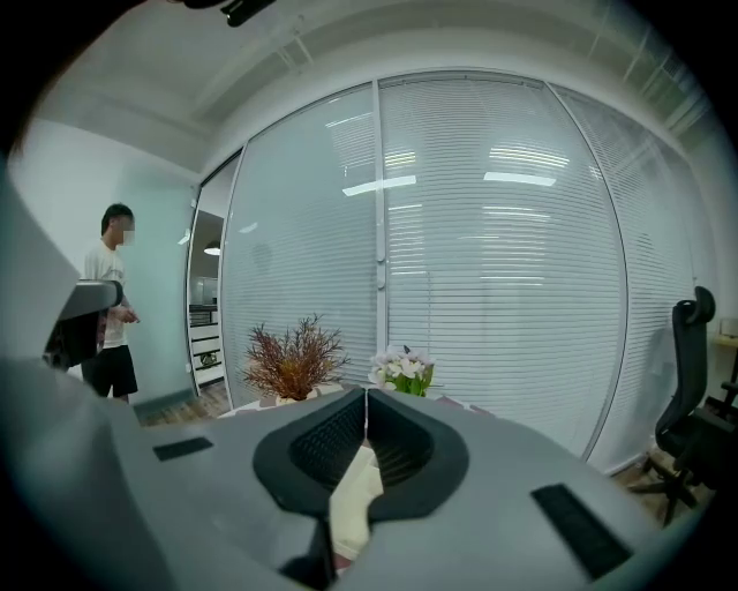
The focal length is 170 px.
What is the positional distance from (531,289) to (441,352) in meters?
0.414

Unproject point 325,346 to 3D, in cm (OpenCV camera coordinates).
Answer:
(-10.7, 11.9, 42.5)

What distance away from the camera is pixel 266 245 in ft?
2.851

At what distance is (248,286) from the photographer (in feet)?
2.991

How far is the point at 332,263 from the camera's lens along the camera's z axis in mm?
744

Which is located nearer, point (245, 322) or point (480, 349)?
point (480, 349)

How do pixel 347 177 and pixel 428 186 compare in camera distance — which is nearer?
pixel 428 186

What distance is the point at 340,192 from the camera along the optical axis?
0.737 meters

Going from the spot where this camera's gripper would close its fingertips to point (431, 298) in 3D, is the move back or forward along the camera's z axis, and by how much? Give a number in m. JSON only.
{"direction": "forward", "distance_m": 0.507}

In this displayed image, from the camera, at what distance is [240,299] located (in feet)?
3.067

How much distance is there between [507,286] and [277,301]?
1.021 m

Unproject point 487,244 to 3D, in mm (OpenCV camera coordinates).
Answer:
(438, -205, 553)

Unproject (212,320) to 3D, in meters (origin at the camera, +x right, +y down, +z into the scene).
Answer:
(-2.129, 0.281, 1.914)

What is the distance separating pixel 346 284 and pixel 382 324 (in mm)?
225

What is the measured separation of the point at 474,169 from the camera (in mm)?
556

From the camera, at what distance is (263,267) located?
874mm

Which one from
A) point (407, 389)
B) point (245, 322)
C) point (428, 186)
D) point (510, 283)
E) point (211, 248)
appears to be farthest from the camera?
point (211, 248)

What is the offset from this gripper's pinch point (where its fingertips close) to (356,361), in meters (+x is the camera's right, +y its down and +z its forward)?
(-0.041, 0.209, 0.602)

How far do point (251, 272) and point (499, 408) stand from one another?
137.1cm

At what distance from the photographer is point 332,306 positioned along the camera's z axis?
2.435 feet

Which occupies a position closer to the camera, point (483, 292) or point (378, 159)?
point (483, 292)

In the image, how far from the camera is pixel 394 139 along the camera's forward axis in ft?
2.147

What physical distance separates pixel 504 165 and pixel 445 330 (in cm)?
74.6

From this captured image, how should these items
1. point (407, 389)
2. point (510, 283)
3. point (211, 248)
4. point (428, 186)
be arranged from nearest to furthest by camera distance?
point (407, 389), point (510, 283), point (428, 186), point (211, 248)

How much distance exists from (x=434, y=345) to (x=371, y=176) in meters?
0.768

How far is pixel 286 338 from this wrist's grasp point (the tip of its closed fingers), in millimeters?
389

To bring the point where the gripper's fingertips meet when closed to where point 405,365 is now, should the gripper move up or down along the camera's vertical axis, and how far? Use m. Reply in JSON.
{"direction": "down", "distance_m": 0.099}
